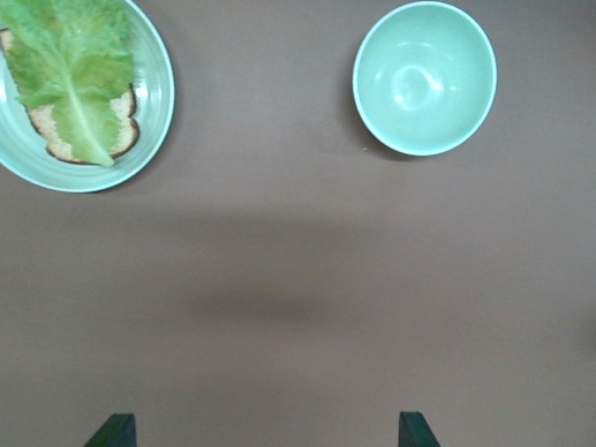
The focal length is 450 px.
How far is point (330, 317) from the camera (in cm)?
51.1
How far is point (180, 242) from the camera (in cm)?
48.3
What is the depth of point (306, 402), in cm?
53.3
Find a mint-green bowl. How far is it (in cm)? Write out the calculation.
Position in the image: (424, 81)
Endpoints: (424, 1), (424, 154)
Span in the image = 154 − 1 = 153 px
Actual span ≈ 13.5 cm
Distance = focal length × actual span ÷ span in the image = 450 × 13.5 ÷ 153 = 39.7 cm
